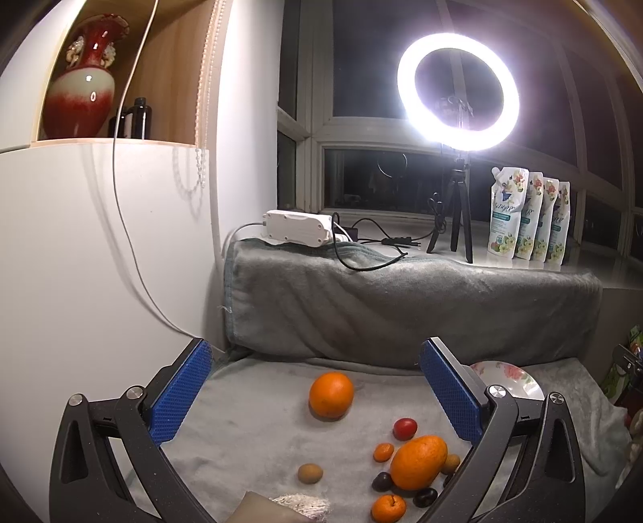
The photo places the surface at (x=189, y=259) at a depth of 35 cm.
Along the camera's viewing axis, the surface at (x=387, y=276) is 36 cm out.
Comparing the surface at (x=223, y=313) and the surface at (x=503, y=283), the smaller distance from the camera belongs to the surface at (x=503, y=283).
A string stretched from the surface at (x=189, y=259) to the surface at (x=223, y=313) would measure 14 cm.
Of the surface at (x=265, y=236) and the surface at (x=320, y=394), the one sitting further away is the surface at (x=265, y=236).
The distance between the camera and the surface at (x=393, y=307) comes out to 36 cm.
